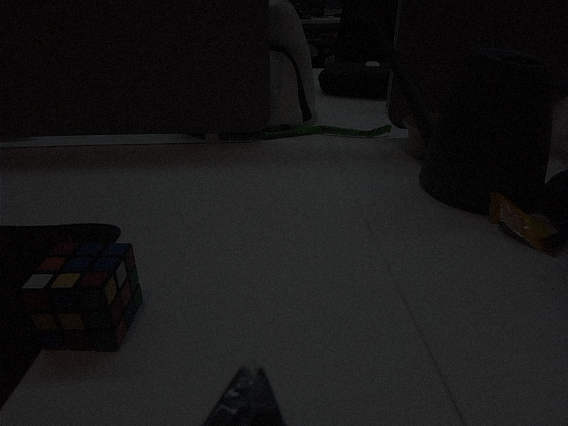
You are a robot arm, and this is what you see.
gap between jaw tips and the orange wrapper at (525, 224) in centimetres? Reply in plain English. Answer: The gap is 43.2 centimetres.
